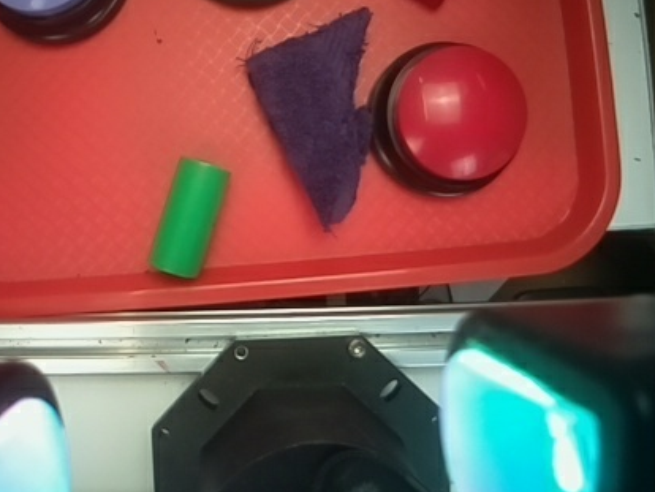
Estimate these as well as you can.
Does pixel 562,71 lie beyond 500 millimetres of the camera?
nope

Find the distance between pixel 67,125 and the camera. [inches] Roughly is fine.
11 inches

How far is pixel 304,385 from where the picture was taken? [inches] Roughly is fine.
10 inches

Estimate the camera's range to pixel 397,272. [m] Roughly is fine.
0.30 metres

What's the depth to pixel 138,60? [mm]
278 millimetres

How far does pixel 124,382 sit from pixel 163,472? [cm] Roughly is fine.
5 centimetres

